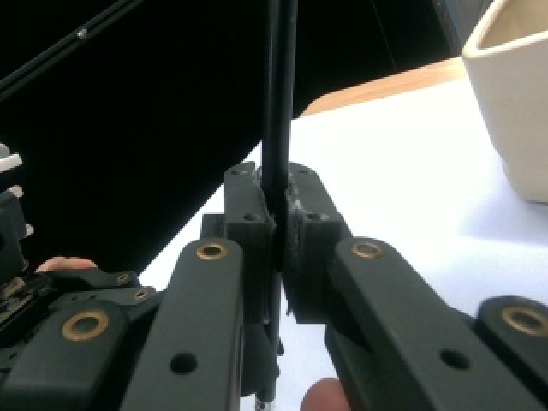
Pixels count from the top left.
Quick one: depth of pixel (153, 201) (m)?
1.141

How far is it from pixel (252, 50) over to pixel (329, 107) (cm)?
88.6

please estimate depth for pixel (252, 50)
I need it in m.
1.369

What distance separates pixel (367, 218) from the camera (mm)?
320

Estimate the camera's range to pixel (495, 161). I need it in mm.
288

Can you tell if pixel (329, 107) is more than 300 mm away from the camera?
Yep

